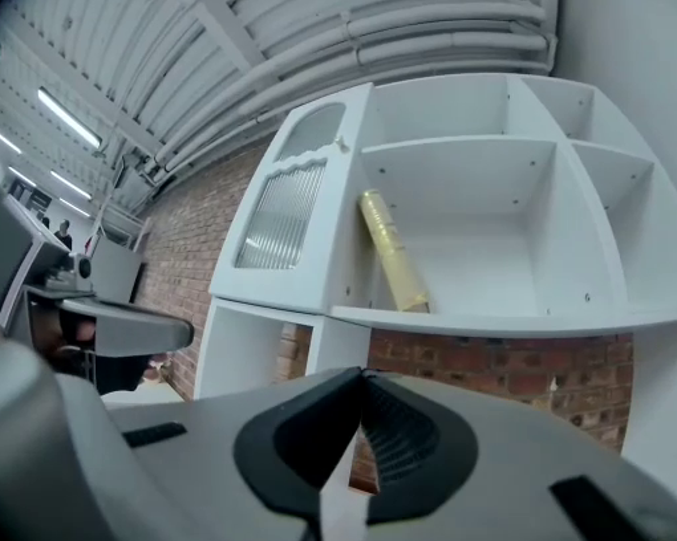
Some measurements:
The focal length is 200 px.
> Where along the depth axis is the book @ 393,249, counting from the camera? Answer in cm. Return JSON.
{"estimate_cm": 29.0}
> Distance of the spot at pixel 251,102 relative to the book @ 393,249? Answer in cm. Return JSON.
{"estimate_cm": 156.8}
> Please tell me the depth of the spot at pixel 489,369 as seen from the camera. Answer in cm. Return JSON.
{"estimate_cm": 39.0}
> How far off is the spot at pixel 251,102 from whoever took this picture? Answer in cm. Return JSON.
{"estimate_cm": 111.6}
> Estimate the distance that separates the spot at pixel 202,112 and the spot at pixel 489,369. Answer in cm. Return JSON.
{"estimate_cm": 220.8}
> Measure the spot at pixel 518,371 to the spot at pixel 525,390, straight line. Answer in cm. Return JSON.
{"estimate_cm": 5.3}
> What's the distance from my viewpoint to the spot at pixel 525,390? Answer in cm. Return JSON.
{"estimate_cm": 32.8}
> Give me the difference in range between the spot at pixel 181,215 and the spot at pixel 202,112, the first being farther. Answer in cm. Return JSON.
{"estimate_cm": 42.8}
